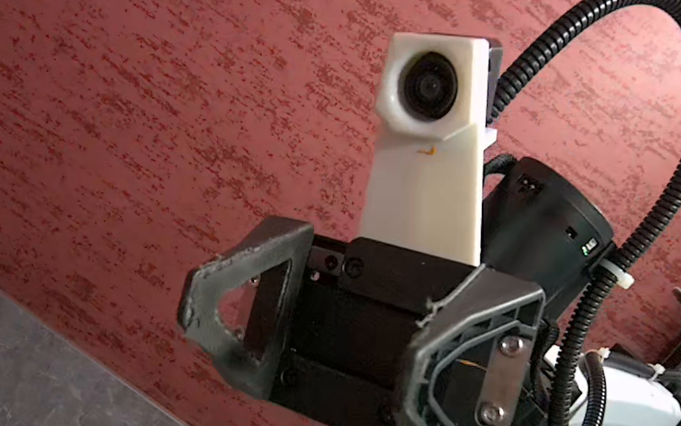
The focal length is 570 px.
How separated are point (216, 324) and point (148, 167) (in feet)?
2.024

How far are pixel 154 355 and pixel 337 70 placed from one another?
435 millimetres

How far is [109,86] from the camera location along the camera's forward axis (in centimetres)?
72.2

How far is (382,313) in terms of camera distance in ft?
0.705

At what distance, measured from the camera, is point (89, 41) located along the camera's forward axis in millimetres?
714

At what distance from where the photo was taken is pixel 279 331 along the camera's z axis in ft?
0.699

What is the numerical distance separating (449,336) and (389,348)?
0.205ft

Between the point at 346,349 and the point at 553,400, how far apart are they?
0.465 ft

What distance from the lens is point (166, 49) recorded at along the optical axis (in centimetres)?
71.1

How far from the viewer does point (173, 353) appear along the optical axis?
77.0cm

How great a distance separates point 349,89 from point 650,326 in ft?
1.506

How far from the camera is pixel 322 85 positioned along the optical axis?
708mm

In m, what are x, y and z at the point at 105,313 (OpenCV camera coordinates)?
(-0.333, 0.133, 0.767)

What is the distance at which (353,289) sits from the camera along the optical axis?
0.217 meters

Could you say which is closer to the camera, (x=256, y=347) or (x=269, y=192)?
(x=256, y=347)

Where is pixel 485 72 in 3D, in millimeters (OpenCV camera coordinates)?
(49, -44, 210)

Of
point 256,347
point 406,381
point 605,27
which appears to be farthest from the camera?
point 605,27

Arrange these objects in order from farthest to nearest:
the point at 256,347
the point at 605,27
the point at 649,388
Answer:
the point at 605,27 → the point at 649,388 → the point at 256,347

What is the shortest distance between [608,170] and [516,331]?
1.928 ft

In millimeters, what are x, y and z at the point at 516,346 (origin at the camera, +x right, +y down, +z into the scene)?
(55, 40, 183)

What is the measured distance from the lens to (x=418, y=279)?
210 millimetres

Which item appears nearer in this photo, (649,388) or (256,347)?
(256,347)
